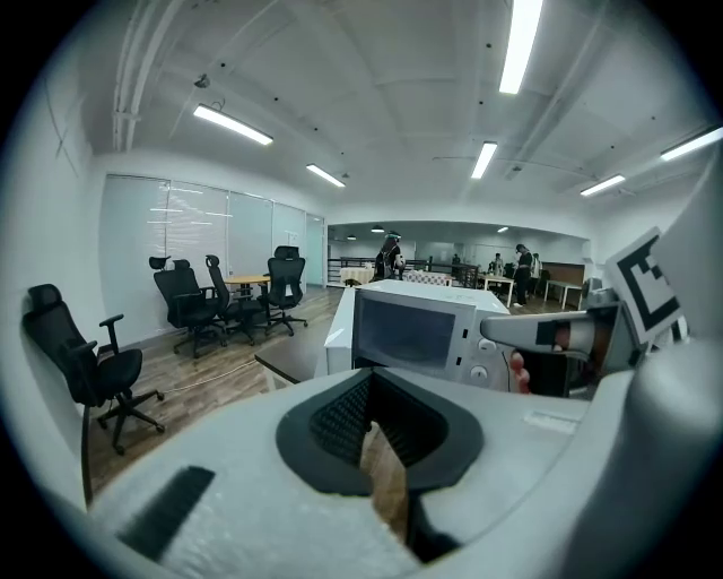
Estimate the real-world distance between the point at <250, 148> and the microwave located at <414, 334>. Answer in feet.
Answer:
14.5
Give an estimate of the distance between the point at <278, 184> and the point at <321, 269>. Answer in feet.
Answer:
9.2
Tell me how much more distant the point at <412, 163> is than the microwave located at <414, 334>. Answer in feet.
Answer:
10.7
Am I right that the point at <271, 219> is closer to the camera than the point at <398, 305>, or not? Yes or no?
Answer:
no
What's the range from the camera to the point at <321, 269>, in feet?
Answer:
17.8
What margin of depth does the point at <450, 255> have over the point at <250, 148>, in feet?
Answer:
10.2
